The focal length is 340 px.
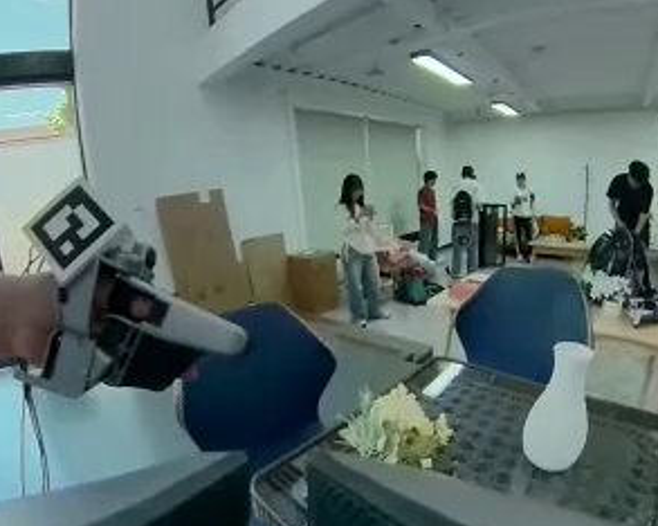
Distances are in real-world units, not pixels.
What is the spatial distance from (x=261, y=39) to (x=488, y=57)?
2.624m

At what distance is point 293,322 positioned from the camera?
0.960 metres

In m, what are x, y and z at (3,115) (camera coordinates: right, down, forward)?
(-2.865, -1.420, 2.126)

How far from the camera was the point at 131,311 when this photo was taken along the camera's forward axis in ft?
0.699

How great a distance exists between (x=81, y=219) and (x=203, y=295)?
320.8cm

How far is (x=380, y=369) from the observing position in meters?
2.211

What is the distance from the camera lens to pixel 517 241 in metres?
5.205

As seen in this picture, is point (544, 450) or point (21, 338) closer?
point (21, 338)

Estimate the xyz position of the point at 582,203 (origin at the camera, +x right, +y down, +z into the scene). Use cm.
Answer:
(425.9, -103.9, 511.2)

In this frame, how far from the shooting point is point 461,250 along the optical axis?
4.886m

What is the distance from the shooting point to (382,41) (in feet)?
10.867

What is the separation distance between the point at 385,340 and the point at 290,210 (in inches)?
83.52

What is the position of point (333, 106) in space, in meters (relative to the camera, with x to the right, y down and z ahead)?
(0.096, -2.196, 4.608)

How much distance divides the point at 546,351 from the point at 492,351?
0.179 m

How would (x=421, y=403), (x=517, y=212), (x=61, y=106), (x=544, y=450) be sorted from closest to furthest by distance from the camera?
(x=544, y=450) < (x=421, y=403) < (x=61, y=106) < (x=517, y=212)

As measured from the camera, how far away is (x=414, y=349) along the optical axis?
8.805ft

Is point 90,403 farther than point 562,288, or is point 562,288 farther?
point 90,403

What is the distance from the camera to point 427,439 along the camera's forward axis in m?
0.519

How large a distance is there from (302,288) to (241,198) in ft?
4.199

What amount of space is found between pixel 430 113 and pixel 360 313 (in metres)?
4.643

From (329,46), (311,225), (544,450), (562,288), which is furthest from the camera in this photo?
(311,225)

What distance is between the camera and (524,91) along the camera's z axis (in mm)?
4610

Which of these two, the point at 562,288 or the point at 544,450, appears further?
the point at 562,288
